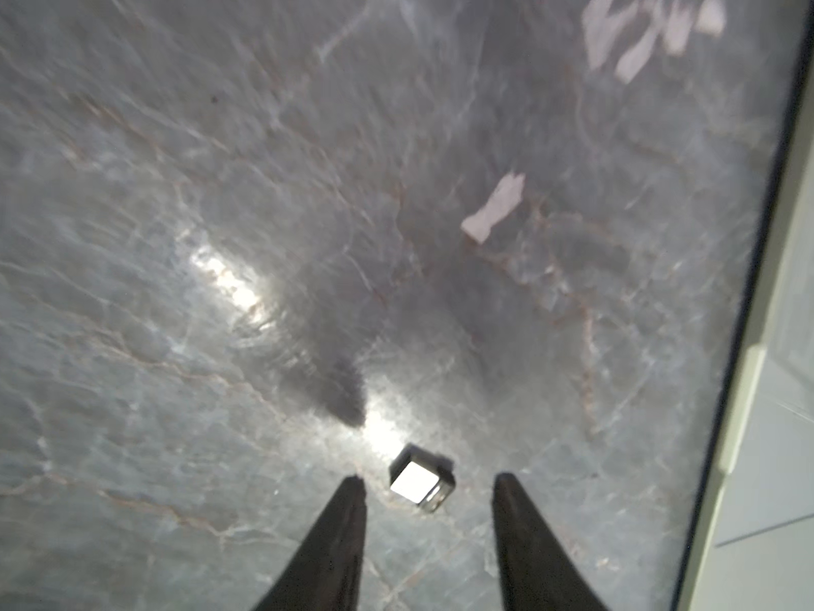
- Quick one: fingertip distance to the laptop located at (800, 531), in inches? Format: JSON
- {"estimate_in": 7.9}
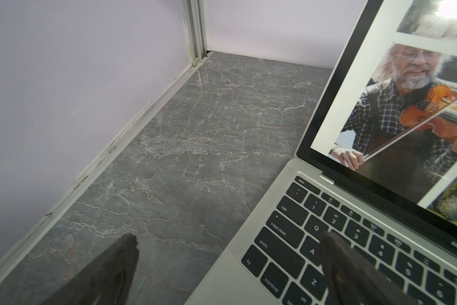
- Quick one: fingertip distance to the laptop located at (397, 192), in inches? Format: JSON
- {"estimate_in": 7.1}
